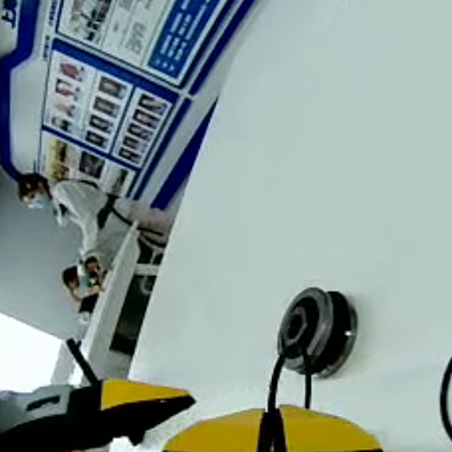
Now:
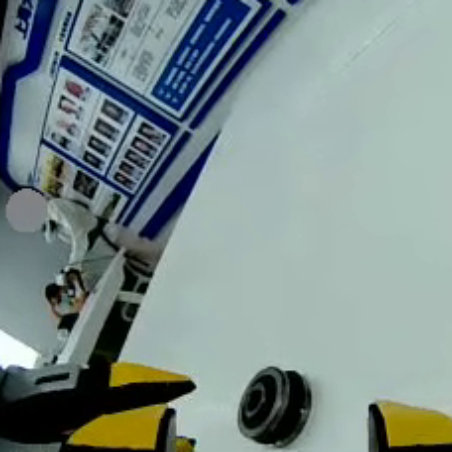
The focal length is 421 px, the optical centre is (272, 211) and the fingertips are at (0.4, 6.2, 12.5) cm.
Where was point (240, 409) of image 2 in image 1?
[280, 340]
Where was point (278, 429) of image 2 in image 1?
[324, 354]
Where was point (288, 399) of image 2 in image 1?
[332, 321]
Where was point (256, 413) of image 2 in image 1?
[298, 339]
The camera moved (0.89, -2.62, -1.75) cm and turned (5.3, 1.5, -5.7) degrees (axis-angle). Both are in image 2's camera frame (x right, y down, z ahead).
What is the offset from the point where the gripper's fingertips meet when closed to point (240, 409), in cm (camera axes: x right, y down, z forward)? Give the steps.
In image 1: (280, 340)
Lens distortion: too large to triangulate
Depth by eye ≈ 21.3 cm
Right of the camera ≈ -1.7 cm
Down from the camera ≈ 10.9 cm
From the fingertips = (right, down, depth) − fingertips = (-1.7, 10.9, 21.3) − (0.4, 6.2, 12.5) = (-2.1, 4.7, 8.8) cm
Would the fingertips close on that exact spot? no
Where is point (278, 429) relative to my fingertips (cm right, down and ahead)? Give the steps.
In image 1: (324, 354)
Lens distortion: too large to triangulate
Depth by eye ≈ 18.8 cm
Right of the camera ≈ 0.3 cm
Down from the camera ≈ 10.7 cm
From the fingertips = (right, down, depth) − fingertips = (0.3, 10.7, 18.8) − (0.4, 6.2, 12.5) = (-0.1, 4.5, 6.3) cm
Would the fingertips close on that exact spot? no
